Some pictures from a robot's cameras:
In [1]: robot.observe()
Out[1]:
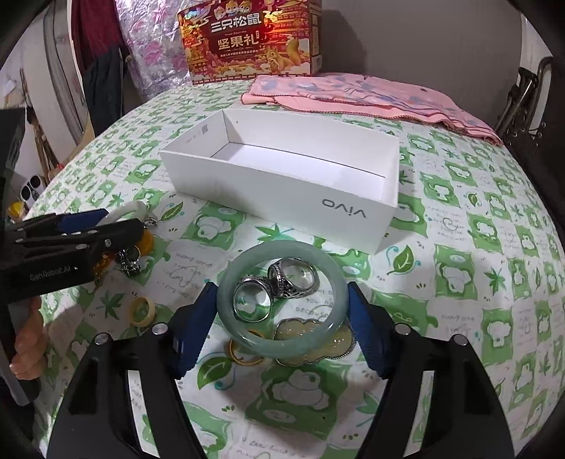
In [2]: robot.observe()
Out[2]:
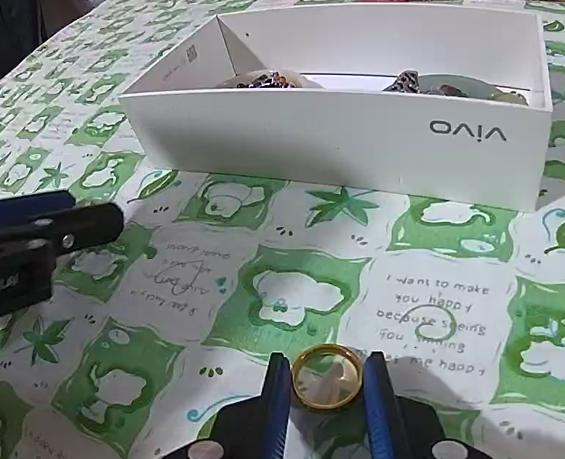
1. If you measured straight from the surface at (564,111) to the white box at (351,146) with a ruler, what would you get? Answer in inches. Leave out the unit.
4.5
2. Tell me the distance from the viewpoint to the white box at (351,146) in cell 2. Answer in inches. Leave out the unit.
6.5
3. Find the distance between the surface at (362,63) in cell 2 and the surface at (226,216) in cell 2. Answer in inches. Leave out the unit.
4.7
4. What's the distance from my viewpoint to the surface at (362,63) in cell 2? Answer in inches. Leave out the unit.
9.3
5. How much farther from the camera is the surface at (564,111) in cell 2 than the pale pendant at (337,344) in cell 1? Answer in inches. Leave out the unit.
3.1
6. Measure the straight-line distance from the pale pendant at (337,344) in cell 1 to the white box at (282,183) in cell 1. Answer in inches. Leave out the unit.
3.8
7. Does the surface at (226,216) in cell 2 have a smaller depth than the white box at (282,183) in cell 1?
Nope.
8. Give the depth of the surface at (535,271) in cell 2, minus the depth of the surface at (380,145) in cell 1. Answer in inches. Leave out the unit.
-1.5
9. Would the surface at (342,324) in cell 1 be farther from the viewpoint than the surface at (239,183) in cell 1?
Nope.
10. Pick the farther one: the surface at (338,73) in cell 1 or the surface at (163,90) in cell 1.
surface at (163,90) in cell 1
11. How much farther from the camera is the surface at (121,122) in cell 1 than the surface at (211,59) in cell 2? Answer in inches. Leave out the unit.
5.5
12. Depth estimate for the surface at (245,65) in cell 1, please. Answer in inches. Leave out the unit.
17.9
